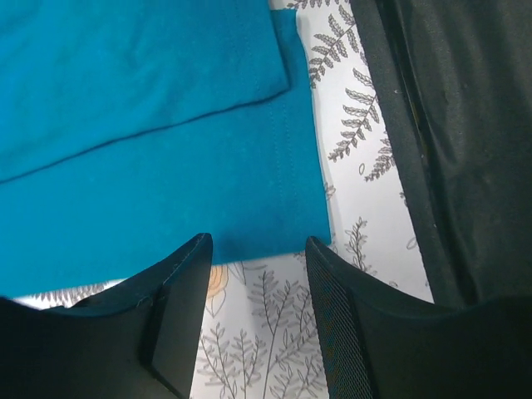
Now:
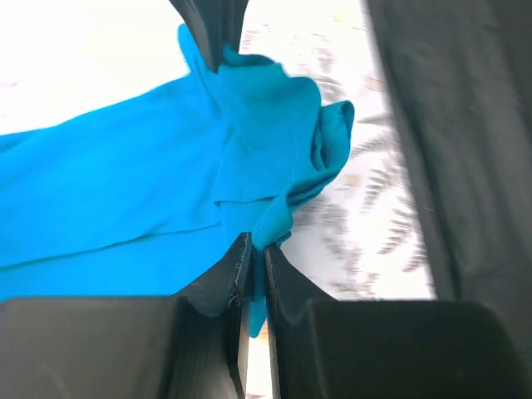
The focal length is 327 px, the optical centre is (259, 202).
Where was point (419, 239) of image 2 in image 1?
[382, 130]
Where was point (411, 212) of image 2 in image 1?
[370, 91]
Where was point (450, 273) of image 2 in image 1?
[428, 174]
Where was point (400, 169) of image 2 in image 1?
[352, 31]
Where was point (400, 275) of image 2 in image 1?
[362, 186]
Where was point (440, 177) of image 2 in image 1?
[410, 37]
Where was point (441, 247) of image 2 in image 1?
[416, 139]
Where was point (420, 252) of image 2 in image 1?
[386, 150]
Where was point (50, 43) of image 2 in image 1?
out of view
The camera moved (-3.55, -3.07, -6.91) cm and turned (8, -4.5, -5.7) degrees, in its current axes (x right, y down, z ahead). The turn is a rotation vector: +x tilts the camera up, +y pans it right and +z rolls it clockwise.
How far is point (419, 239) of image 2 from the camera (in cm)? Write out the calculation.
In image 1: (382, 130)
Lens distortion: small
With the camera's turn undone = (382, 130) rotated by (-8, 4.5, 5.7) degrees = (414, 189)
Shift in y = 189 - 239 = -50 px
Pixels from centre = 189 - 202 = -13 px
Depth = (focal length * move down - pixels from centre * move ahead) / shift = (327 * (-3.07) - (-13) * (-6.91)) / (-50) = (-1003.89 - 89.83) / (-50) = -1093.72 / (-50) = 21.9 cm
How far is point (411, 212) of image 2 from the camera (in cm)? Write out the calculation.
In image 1: (370, 91)
Lens distortion: small
With the camera's turn undone = (370, 91) rotated by (-8, 4.5, 5.7) degrees = (403, 150)
Shift in y = 150 - 212 = -62 px
Pixels from centre = 150 - 202 = -52 px
Depth = (focal length * move down - pixels from centre * move ahead) / shift = (327 * (-3.07) - (-52) * (-6.91)) / (-62) = (-1003.89 - 359.32) / (-62) = -1363.21 / (-62) = 22.0 cm
